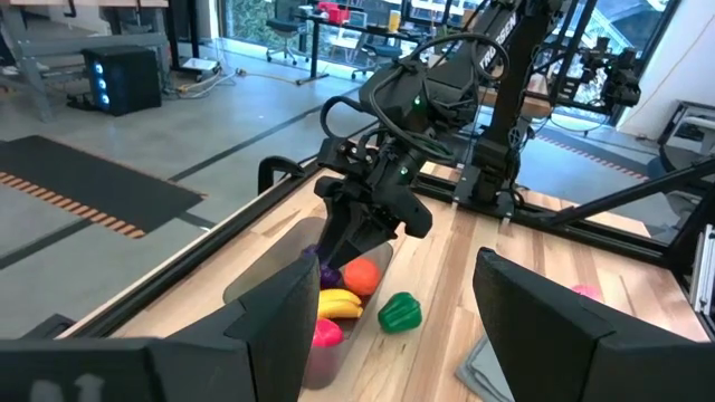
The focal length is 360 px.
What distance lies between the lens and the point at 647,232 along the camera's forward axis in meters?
0.78

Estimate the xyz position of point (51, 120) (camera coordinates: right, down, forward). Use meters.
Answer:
(-2.459, -0.673, 2.844)

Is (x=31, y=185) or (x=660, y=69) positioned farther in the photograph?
(x=660, y=69)

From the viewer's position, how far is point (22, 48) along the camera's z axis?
2771 millimetres

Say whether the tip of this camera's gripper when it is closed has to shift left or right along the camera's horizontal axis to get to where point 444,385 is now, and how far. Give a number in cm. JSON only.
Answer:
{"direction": "right", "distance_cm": 8.4}

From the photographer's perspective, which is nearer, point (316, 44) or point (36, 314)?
point (36, 314)

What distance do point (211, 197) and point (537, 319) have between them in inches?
92.76

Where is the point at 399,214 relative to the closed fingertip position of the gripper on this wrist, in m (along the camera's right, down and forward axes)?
(0.026, -0.009, 0.239)

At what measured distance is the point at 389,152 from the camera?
1.342 ft

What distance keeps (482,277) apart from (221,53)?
238.70 inches

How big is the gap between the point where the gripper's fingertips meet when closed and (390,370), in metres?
0.35

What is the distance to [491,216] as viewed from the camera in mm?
754

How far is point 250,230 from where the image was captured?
0.60 m

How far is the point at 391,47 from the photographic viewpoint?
188.19 inches

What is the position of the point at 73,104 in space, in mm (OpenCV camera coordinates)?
(-2518, -876, 3126)

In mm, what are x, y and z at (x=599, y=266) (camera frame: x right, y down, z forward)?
(437, 113, 659)

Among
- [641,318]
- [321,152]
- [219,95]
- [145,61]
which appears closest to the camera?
[321,152]

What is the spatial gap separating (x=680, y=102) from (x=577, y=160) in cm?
169.4

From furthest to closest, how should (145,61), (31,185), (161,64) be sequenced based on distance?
(161,64), (145,61), (31,185)

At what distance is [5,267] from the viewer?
154.7cm

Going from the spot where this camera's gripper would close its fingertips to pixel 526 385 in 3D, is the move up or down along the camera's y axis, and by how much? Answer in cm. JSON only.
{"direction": "down", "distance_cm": 2.0}

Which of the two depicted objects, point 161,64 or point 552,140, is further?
point 552,140

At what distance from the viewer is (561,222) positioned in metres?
0.73

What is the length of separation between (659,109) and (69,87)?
6360 mm

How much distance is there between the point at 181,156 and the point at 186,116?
878mm

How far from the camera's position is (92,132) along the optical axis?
2.77m

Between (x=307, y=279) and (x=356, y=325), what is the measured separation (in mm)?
398
